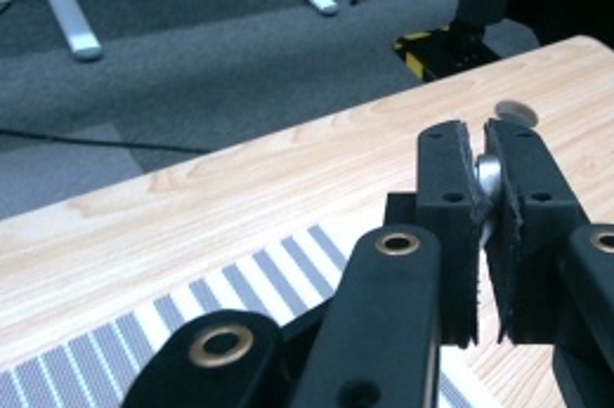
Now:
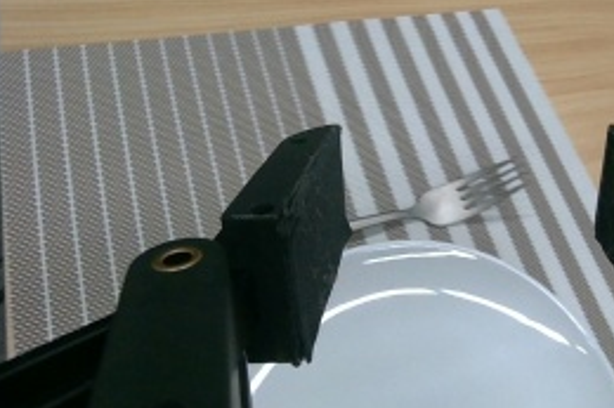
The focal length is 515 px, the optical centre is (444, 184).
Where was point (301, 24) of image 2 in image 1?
[140, 305]
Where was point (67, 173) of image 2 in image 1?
out of view
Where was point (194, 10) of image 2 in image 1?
[19, 333]
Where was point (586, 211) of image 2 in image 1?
[461, 392]
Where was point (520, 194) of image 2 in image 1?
hidden
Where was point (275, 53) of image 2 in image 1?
[117, 348]
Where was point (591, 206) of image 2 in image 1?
[464, 385]
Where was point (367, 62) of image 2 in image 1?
hidden
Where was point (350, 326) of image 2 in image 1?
out of view
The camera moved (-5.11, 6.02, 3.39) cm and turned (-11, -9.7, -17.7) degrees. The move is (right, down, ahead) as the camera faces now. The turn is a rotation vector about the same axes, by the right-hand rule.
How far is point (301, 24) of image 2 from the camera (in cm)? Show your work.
In image 1: (140, 305)
Lens distortion: small
With the camera's turn undone = (140, 305) rotated by (11, 9.7, 17.7) degrees = (244, 124)
Shift in y = 124 - 24 = 100 px
Pixels from centre = 124 - 184 = -60 px
Depth = (focal length × move down - pixels from centre × move ahead) / shift = (515 × 6.02 - (-60) × 3.39) / 100 = (3100.3 - (-203.4)) / 100 = 3303.7 / 100 = 33.0 cm
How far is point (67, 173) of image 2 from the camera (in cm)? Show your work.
In image 1: out of view, so can't triangulate
Depth by eye ≈ 24.6 cm
